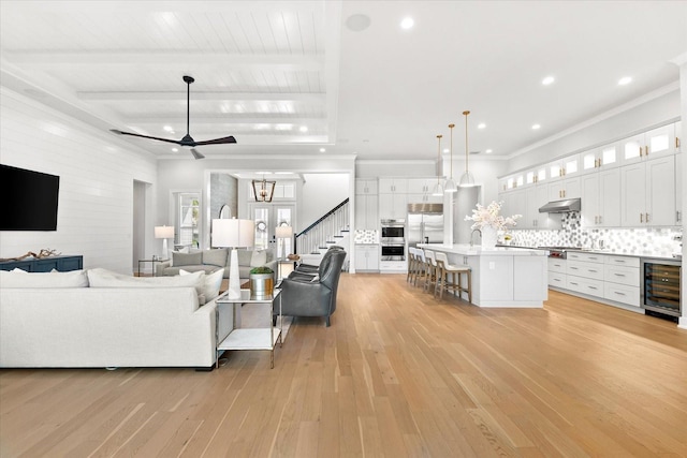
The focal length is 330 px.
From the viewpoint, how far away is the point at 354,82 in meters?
4.73

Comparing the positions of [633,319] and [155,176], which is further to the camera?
[155,176]

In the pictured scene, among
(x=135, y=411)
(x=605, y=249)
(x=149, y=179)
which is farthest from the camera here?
(x=149, y=179)

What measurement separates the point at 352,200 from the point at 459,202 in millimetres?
3415

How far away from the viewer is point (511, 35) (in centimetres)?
362

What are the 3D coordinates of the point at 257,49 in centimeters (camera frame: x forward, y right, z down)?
(409, -108, -224)

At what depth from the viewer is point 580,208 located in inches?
244

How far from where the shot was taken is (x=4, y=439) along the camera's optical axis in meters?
1.86

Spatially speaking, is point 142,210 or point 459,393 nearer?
point 459,393

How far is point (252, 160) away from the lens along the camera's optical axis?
8.95 metres

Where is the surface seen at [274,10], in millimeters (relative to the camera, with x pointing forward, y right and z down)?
(3182, -674, -2131)

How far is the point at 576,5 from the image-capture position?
3121mm

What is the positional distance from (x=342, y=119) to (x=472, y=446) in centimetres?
558

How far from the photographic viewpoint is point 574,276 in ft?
19.4

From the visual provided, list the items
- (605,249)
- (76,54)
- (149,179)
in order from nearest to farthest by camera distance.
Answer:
(76,54)
(605,249)
(149,179)

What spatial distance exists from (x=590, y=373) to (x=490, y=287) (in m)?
2.43

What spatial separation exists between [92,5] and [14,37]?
159cm

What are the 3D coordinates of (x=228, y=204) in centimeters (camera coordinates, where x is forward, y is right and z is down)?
(1065, -376, -80)

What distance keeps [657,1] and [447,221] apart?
20.9 ft

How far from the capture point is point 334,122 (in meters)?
6.20

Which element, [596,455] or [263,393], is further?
[263,393]

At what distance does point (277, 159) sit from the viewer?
8961 millimetres

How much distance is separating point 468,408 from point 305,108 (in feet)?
17.7
